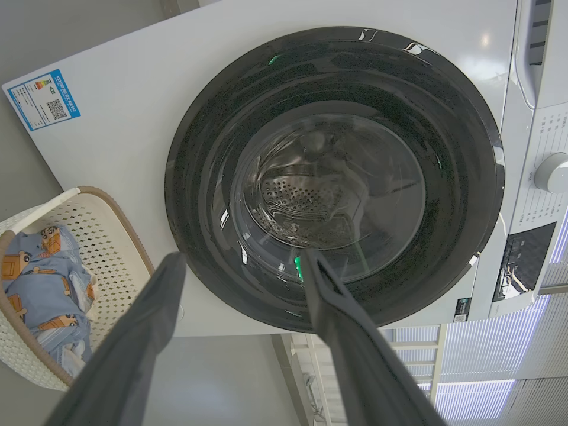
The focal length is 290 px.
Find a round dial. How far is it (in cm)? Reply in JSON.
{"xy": [555, 171], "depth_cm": 36.1}
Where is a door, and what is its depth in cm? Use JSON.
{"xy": [203, 147], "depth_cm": 38.8}
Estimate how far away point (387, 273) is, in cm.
46.2
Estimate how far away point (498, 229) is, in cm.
42.3
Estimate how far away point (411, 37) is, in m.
0.31
